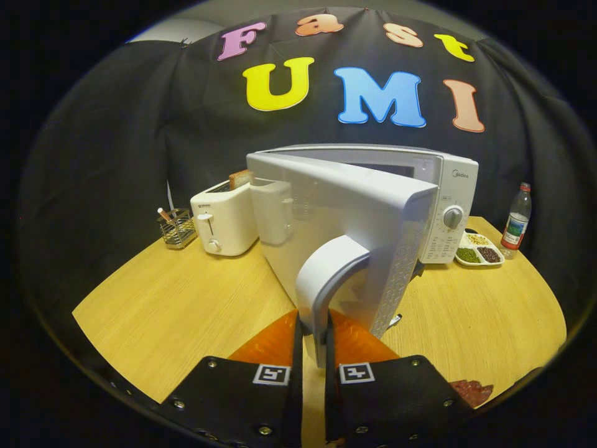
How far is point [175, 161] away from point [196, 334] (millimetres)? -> 959 mm
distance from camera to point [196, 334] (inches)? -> 9.4 in
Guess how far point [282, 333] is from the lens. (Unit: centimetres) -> 10.5 cm
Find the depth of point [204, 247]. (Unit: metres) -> 0.455 m
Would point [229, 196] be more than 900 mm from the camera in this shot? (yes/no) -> No
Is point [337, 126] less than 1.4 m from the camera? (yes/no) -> Yes
